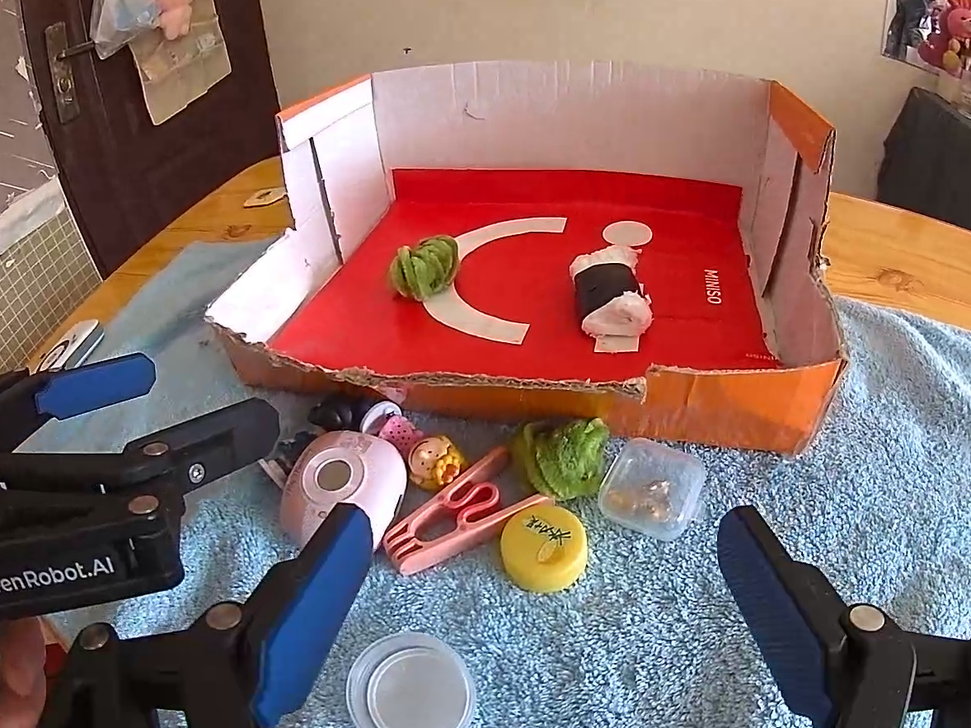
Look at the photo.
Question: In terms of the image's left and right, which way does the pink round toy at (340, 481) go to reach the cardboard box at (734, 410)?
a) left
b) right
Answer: b

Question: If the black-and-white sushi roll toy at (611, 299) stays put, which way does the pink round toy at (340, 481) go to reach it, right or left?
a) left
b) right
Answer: b

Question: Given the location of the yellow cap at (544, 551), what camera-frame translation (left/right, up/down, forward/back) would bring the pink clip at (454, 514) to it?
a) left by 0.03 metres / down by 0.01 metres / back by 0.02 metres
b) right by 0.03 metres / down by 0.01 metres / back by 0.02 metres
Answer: b

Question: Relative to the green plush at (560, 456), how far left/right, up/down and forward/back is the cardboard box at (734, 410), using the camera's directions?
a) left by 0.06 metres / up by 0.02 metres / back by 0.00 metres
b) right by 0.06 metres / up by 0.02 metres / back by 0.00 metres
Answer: b

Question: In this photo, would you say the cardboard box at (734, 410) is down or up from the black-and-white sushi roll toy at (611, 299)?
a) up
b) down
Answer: b

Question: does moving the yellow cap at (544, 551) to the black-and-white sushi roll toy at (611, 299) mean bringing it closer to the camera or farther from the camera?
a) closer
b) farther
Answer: b

